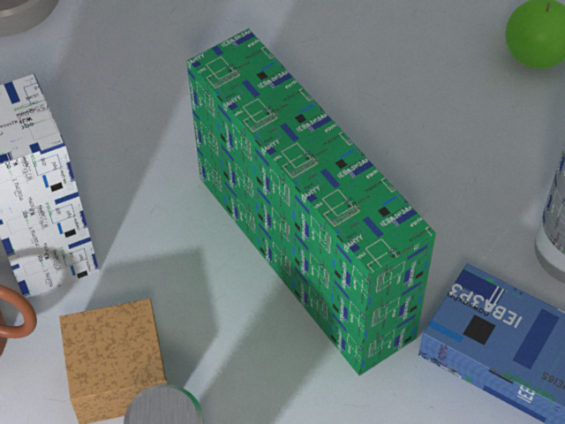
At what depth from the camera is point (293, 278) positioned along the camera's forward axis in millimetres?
966

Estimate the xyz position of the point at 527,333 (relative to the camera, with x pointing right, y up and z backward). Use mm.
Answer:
(191, -95, -924)

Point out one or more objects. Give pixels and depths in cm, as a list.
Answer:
- box [310, 200]: 84.6 cm

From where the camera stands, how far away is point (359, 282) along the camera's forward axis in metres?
0.84

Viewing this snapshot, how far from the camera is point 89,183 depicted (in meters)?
1.05

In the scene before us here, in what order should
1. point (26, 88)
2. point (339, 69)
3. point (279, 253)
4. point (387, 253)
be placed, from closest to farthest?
1. point (387, 253)
2. point (26, 88)
3. point (279, 253)
4. point (339, 69)

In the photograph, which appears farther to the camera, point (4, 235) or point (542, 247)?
point (542, 247)

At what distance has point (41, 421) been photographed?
0.93 metres

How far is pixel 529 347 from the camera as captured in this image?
3.008 ft

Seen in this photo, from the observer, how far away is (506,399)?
92.9cm

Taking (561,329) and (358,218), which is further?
(561,329)

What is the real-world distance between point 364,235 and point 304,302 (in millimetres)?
161

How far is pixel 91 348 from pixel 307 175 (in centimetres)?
21.7

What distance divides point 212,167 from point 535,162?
292mm

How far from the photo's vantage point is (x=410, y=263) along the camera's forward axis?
84.4 centimetres

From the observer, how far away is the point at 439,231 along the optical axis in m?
1.02

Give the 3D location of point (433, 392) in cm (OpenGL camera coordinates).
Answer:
(11.9, -14.3, -93.9)

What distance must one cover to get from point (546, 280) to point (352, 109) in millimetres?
242
